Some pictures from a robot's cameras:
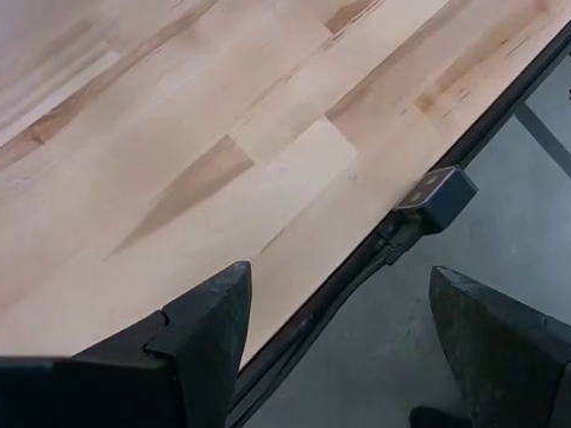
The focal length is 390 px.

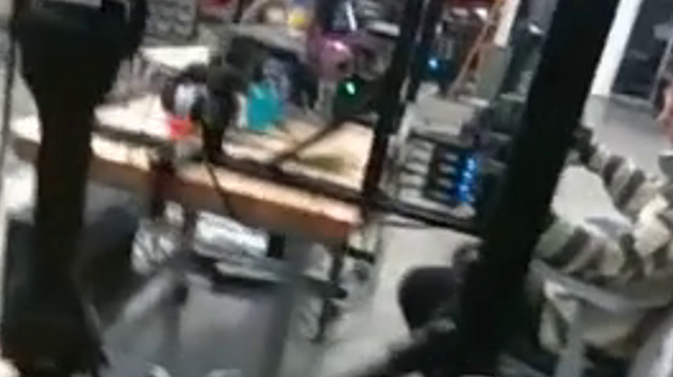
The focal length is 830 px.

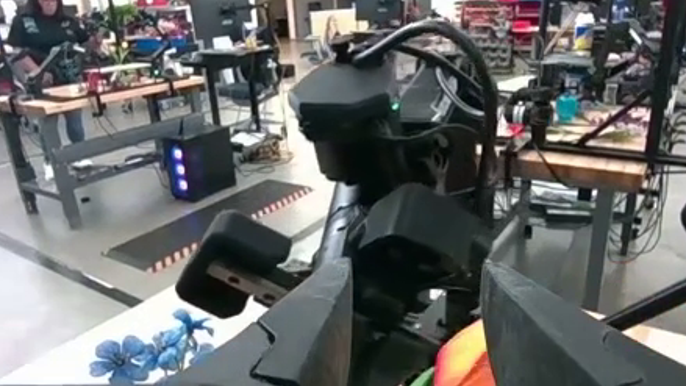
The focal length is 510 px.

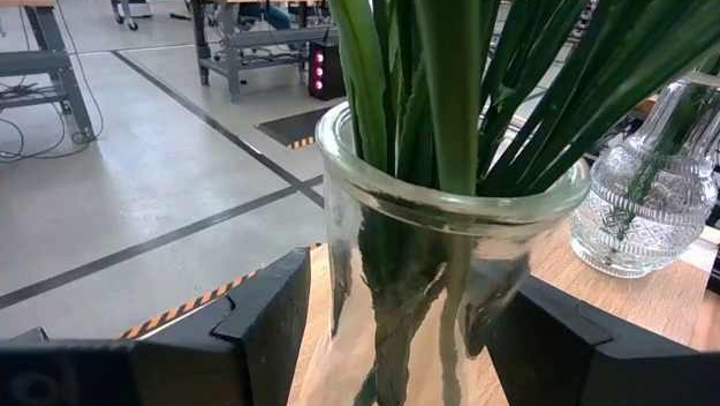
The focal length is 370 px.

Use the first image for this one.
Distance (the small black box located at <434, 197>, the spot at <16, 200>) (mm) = 287
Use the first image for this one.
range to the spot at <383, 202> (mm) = 313
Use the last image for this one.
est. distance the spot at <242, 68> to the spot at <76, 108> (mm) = 1234
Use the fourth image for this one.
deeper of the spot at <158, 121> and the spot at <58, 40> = spot at <158, 121>
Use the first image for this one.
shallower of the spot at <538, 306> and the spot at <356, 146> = spot at <356, 146>
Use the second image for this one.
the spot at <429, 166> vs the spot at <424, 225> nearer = spot at <424, 225>
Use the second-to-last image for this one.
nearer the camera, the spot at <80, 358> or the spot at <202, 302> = spot at <202, 302>
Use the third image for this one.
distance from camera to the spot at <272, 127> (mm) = 4938
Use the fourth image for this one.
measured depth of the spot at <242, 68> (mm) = 3116
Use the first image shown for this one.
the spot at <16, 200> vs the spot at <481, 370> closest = spot at <481, 370>
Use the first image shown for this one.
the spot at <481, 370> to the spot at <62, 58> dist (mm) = 328
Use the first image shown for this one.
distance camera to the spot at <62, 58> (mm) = 290
